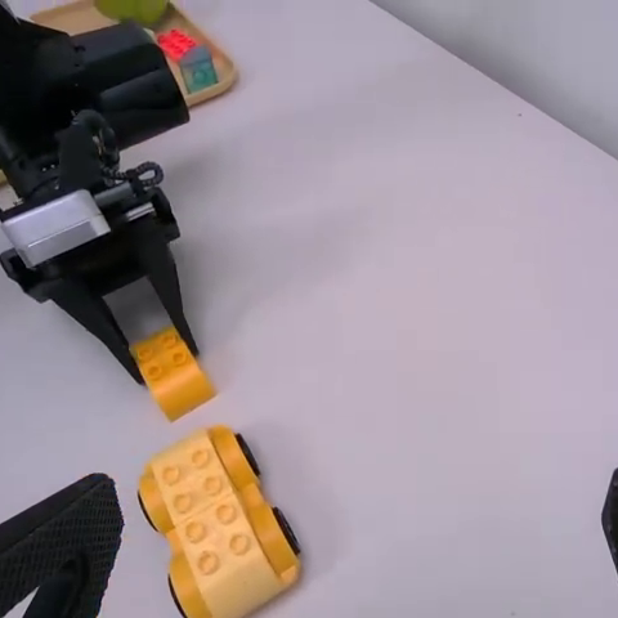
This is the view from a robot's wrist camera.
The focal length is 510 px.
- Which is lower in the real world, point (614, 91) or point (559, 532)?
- Point (559, 532)
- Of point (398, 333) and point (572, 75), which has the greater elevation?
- Point (572, 75)
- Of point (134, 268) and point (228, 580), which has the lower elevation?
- Point (228, 580)
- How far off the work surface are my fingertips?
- 7.7 inches
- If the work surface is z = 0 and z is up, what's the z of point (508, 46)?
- 0.9 inches
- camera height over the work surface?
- 11.5 inches
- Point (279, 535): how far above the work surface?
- 1.1 inches
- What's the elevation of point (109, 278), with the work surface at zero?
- 2.0 inches
